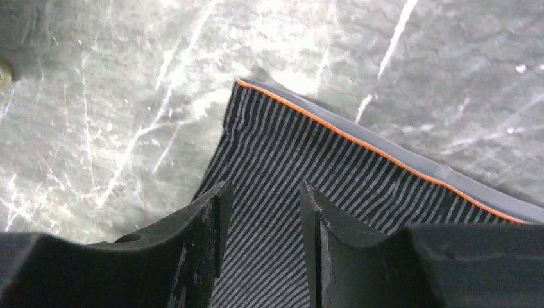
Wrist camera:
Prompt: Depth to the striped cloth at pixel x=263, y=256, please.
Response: 24.5 cm.

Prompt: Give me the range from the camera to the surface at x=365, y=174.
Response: 19.2 cm.

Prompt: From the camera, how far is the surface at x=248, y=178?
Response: 22.4 cm.

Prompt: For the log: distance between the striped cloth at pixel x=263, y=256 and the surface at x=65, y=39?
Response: 25.0 cm.

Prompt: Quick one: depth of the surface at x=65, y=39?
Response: 23.0 cm.

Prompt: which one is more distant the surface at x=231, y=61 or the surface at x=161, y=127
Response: The surface at x=161, y=127.

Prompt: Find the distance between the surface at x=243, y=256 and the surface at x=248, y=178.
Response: 7.9 cm.

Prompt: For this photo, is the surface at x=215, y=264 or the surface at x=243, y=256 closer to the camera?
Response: The surface at x=215, y=264.

